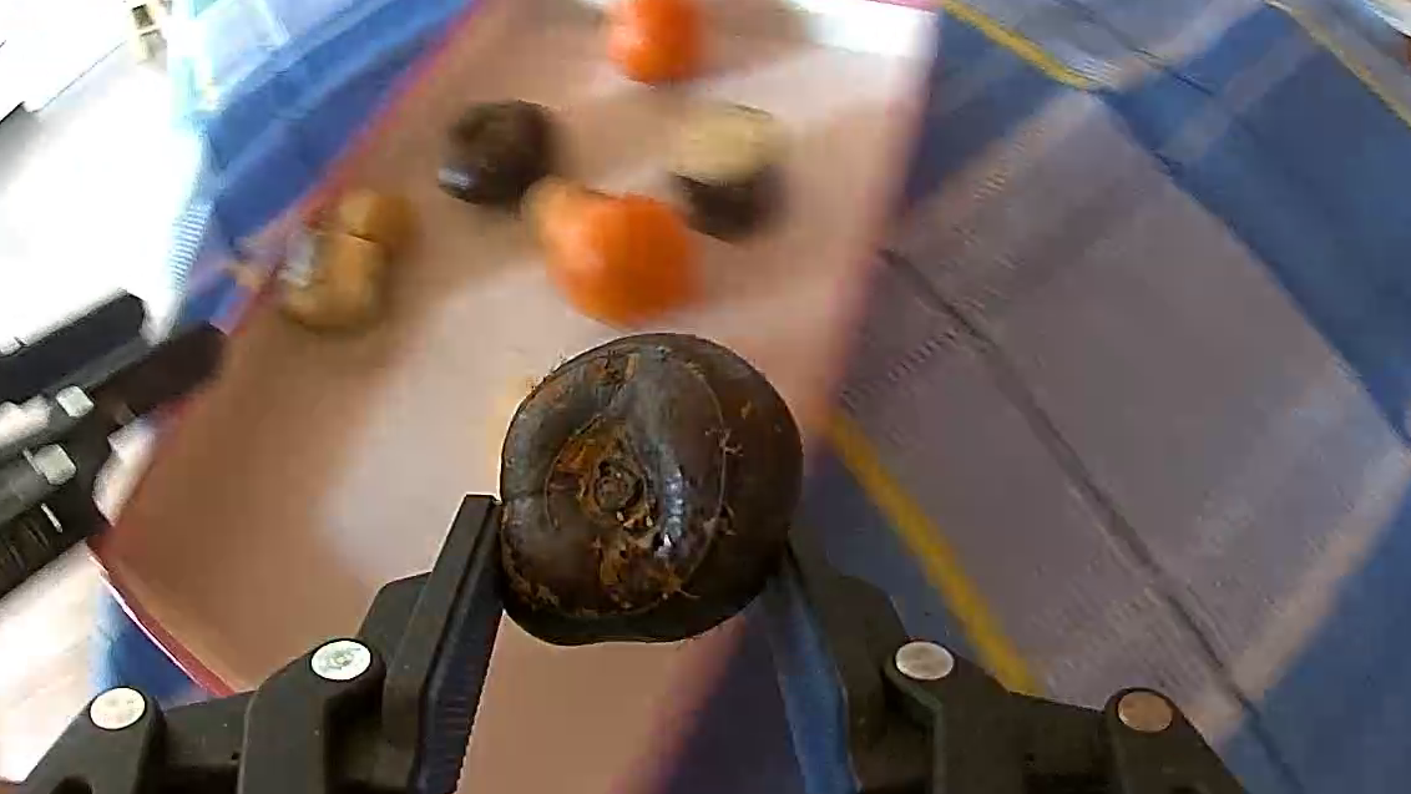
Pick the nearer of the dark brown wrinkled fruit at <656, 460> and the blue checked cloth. the dark brown wrinkled fruit
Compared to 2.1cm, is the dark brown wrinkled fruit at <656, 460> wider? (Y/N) Y
